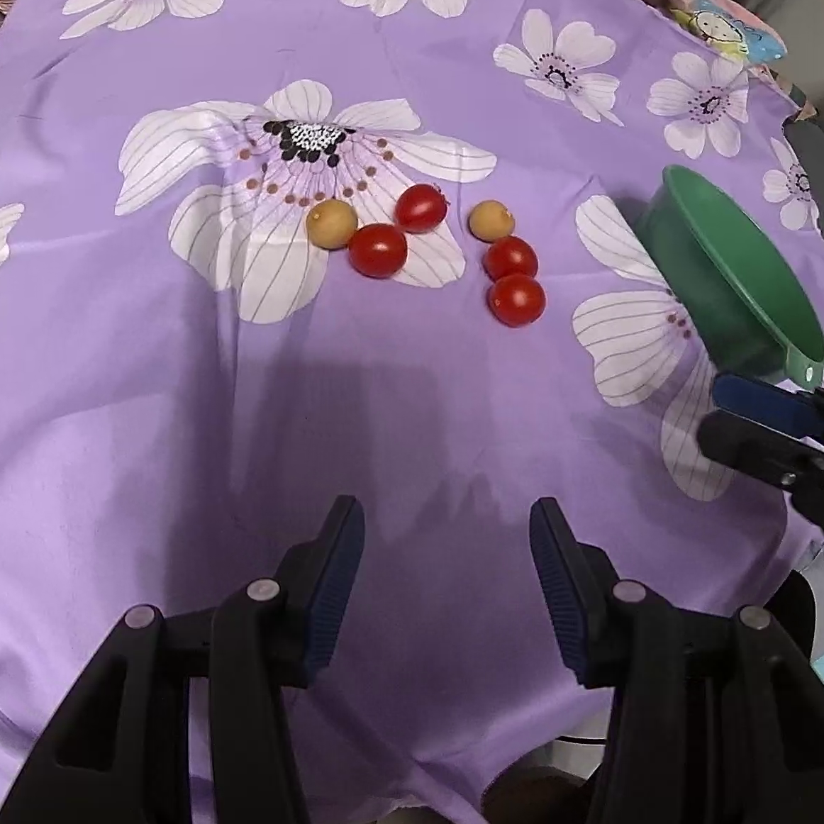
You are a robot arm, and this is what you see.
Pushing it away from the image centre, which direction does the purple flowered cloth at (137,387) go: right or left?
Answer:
Left
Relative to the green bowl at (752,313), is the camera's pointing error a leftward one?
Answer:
Yes
